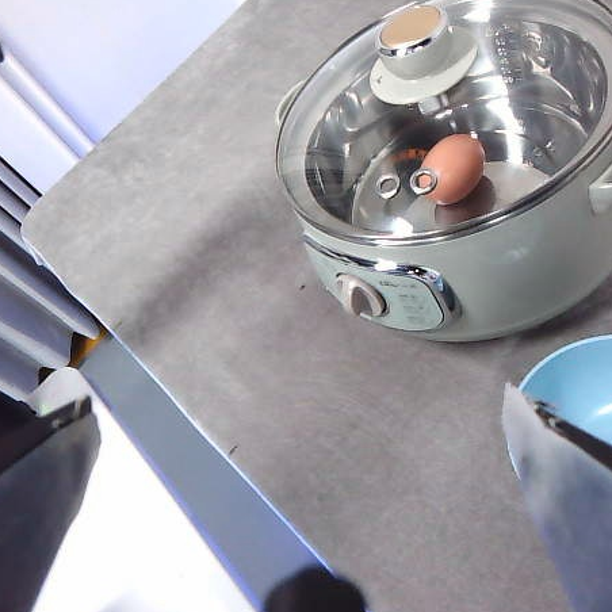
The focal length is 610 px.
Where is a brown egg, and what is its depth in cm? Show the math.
Position in the image: (455, 160)
Edges: (432, 148), (472, 188)
Size in pixels = √((472 - 432)² + (188 - 148)²) = 57 px
Real size ≈ 4.2 cm
Distance from the camera = focal length × real size / size in pixels = 610 × 4.2 / 57 = 44.9 cm
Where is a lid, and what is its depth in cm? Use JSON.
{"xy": [519, 65], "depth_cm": 44.5}
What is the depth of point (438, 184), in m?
0.444
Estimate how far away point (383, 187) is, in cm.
49.8
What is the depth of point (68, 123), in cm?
146.3
